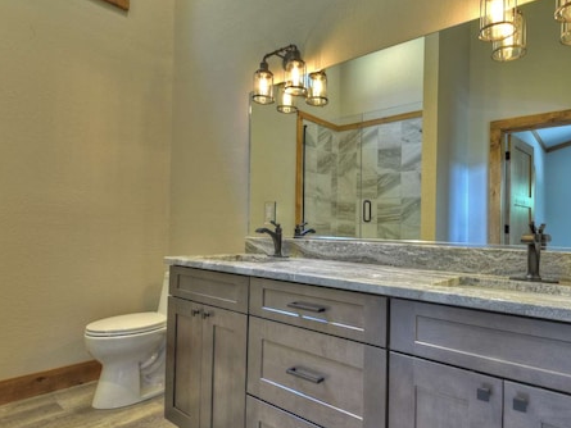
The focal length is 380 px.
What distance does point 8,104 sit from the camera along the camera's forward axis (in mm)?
2375

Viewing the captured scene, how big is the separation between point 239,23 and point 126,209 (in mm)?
1530

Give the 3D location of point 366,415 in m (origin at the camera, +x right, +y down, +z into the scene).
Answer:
(0.25, 0.63, 1.15)

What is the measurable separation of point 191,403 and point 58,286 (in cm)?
133

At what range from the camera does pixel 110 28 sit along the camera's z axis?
2793 millimetres

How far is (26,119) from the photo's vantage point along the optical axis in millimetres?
2437

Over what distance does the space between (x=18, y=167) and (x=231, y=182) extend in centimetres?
125

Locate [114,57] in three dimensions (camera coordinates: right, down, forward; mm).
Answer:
(-1206, -1124, 2811)

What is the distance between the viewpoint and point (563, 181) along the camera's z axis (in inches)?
52.7

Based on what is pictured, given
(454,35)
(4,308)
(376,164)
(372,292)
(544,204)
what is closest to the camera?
(372,292)

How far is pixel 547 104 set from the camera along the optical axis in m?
1.40

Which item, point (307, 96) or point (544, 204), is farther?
point (307, 96)

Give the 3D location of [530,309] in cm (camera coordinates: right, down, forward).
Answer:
(58, 23, 85)

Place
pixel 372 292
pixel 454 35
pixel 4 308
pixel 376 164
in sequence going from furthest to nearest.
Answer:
1. pixel 4 308
2. pixel 376 164
3. pixel 454 35
4. pixel 372 292

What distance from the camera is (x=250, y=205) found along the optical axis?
2452mm

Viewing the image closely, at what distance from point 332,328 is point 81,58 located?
2515 mm

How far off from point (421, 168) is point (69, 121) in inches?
88.8

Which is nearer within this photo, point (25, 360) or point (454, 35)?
point (454, 35)

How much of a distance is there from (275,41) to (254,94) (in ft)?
1.15

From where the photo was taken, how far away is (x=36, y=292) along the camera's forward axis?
2478mm

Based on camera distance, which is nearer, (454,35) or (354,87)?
(454,35)

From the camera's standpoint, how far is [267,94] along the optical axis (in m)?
2.30

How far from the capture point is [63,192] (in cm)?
258
